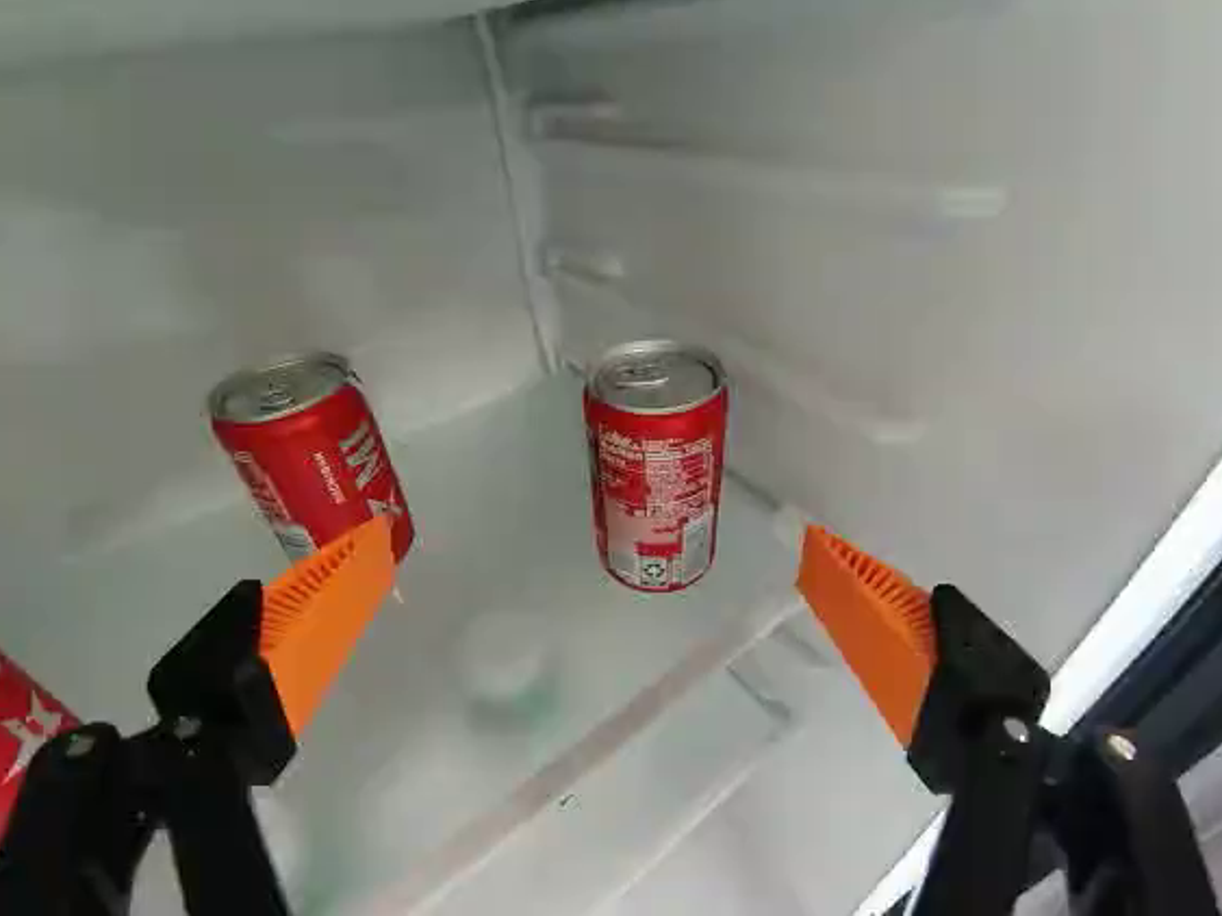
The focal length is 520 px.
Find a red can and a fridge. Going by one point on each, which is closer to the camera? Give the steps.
Red can: at (656, 396), depth: about 18.9 cm
Fridge: at (908, 144), depth: about 16.3 cm
Depths: 16.3 < 18.9
Answer: fridge
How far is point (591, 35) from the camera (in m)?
0.254
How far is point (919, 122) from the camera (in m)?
0.158
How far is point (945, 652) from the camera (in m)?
0.112
